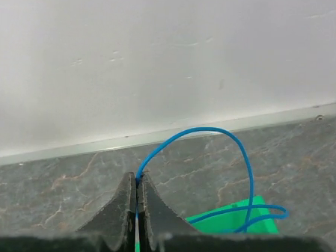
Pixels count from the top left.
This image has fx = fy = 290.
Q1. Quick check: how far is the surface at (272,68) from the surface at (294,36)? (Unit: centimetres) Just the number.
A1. 5.6

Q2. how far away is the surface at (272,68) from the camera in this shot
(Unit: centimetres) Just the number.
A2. 45.6

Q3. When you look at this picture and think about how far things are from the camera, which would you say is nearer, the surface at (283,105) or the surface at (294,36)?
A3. surface at (294,36)

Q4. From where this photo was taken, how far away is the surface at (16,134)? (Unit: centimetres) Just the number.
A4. 54.1

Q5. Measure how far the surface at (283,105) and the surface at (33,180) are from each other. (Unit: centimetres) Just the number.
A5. 47.7

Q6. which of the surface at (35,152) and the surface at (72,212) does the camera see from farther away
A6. surface at (35,152)

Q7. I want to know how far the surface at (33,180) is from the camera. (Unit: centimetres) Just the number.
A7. 53.6

